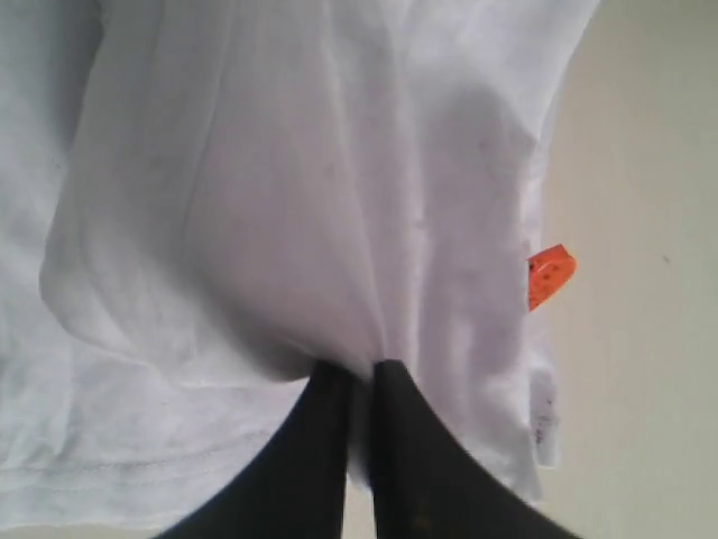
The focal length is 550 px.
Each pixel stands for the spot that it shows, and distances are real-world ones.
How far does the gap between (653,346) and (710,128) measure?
0.121 metres

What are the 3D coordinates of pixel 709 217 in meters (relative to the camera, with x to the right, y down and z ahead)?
(0.191, -0.017, 0.303)

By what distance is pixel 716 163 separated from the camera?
11.94 inches

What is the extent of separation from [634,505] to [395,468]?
0.279 meters

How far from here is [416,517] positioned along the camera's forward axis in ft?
0.212

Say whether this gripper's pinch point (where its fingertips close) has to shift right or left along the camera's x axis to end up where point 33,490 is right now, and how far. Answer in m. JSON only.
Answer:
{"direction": "left", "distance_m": 0.115}

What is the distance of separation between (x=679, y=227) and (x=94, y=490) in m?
0.299

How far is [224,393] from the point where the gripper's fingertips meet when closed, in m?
0.105

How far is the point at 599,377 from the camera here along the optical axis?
0.933 ft

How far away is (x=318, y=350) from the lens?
11.8 cm

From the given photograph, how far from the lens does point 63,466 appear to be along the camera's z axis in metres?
0.198

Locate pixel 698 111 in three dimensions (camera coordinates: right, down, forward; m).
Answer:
(0.182, -0.073, 0.298)

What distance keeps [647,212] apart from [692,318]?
65 millimetres

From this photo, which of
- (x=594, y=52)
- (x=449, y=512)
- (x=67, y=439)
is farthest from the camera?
(x=594, y=52)

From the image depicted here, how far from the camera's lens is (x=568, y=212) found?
0.274m

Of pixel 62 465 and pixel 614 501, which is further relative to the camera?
pixel 614 501

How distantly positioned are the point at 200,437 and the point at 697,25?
31.6 centimetres

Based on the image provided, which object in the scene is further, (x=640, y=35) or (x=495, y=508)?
(x=640, y=35)

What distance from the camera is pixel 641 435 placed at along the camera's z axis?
0.966 feet

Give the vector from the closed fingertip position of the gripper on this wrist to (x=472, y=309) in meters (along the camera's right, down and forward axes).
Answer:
(0.049, -0.007, 0.124)

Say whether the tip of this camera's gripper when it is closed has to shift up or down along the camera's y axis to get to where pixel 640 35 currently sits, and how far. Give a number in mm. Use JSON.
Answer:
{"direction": "up", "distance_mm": 142}

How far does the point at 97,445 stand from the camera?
0.200 m

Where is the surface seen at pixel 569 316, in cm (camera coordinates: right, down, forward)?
(10.6, 3.4, 27.7)

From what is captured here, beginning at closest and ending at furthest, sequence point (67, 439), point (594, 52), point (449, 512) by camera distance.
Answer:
point (449, 512), point (67, 439), point (594, 52)

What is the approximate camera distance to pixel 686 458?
0.305 m

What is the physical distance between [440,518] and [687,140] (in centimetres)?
29.8

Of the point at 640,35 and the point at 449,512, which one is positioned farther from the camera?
the point at 640,35
